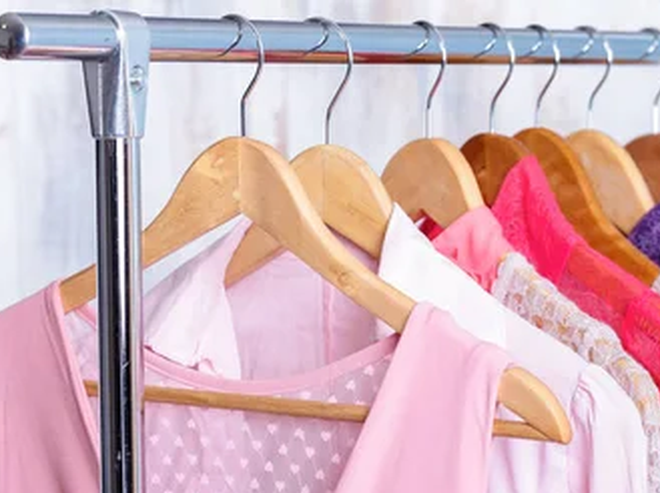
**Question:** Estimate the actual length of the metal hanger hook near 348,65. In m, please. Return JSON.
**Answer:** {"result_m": 0.09}

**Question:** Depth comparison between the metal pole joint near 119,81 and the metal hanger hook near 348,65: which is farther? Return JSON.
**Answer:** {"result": "metal hanger hook"}

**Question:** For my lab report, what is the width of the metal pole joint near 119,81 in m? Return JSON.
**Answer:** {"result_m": 0.04}

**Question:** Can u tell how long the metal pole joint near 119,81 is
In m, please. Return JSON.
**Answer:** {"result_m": 0.08}

